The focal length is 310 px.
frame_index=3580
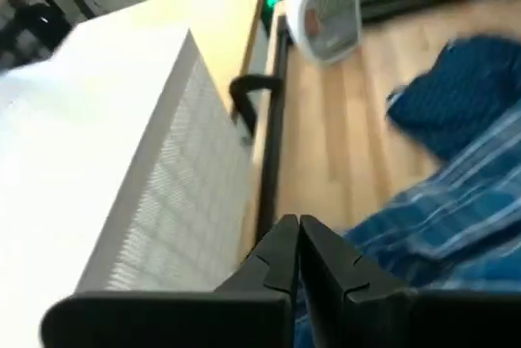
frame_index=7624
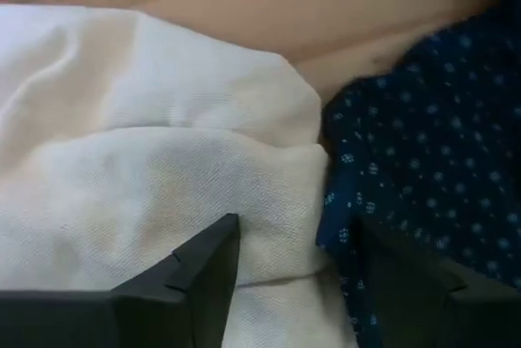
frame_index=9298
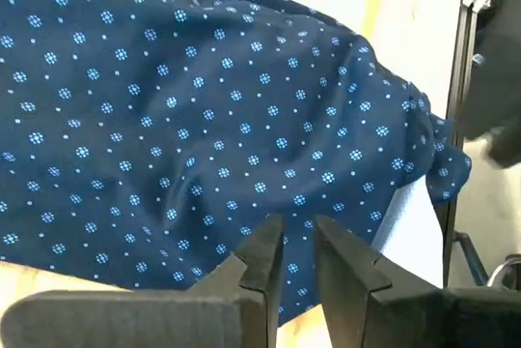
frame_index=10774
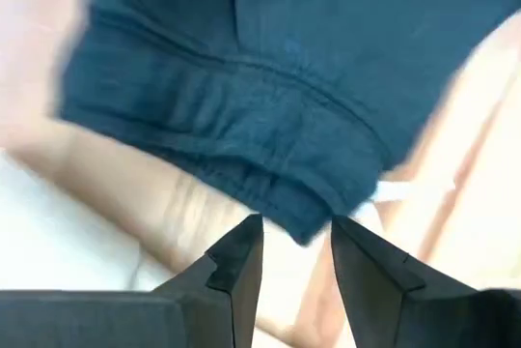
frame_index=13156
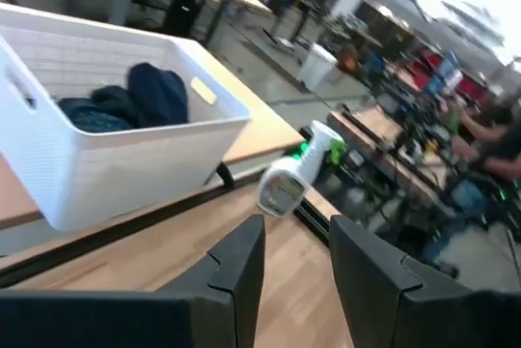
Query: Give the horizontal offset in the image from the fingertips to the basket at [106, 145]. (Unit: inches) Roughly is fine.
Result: left 9 inches
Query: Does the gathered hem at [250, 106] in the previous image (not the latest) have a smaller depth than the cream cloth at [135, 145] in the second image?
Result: no
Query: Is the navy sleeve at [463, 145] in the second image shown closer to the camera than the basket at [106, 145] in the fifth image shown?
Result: yes
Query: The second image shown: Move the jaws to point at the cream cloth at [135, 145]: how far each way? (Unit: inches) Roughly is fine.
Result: left 2 inches, up 1 inch
